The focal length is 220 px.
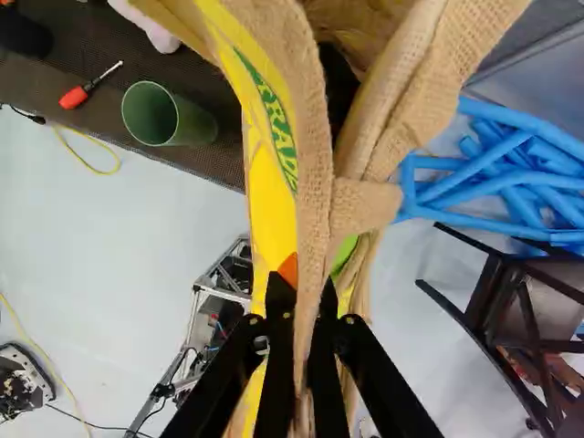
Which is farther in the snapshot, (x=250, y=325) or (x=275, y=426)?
(x=250, y=325)

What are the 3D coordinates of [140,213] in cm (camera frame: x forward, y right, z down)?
(120.4, -88.3, -8.0)

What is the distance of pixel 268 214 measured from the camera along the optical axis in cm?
24.1

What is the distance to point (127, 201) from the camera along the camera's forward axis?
1187 millimetres

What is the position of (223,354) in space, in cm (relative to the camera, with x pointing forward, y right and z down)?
(10.5, -3.7, 6.1)

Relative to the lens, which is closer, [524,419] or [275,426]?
[275,426]

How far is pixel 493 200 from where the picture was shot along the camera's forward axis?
1.13 meters

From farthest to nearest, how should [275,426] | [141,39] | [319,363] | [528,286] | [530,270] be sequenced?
[528,286] → [530,270] → [141,39] → [319,363] → [275,426]

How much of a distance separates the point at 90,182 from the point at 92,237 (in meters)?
0.32

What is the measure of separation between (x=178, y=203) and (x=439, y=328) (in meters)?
1.73

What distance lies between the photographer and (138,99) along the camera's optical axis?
33.1 centimetres

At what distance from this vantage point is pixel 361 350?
0.11m

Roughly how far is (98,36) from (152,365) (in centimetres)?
181.9

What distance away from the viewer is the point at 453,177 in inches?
37.95

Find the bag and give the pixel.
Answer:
(274, 174)

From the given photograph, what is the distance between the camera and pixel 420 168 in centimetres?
107.5

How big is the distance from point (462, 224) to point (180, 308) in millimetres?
1627

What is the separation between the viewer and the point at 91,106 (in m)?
0.47
